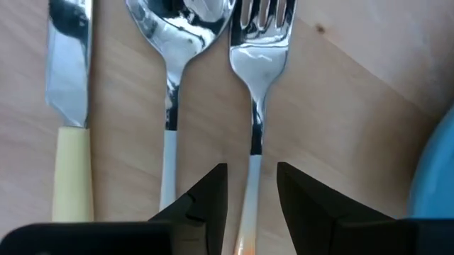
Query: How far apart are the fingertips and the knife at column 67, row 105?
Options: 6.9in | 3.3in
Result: 3.3in
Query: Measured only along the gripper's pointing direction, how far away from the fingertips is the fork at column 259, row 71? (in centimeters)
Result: 0.6cm
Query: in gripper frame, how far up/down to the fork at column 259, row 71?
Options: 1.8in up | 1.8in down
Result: 1.8in up
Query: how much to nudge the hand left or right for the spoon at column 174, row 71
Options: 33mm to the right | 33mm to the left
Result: 33mm to the left
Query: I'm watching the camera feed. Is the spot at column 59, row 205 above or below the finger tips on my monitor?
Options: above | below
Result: below
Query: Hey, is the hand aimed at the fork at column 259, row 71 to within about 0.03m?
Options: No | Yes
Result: No
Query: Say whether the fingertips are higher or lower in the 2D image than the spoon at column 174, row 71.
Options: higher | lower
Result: lower
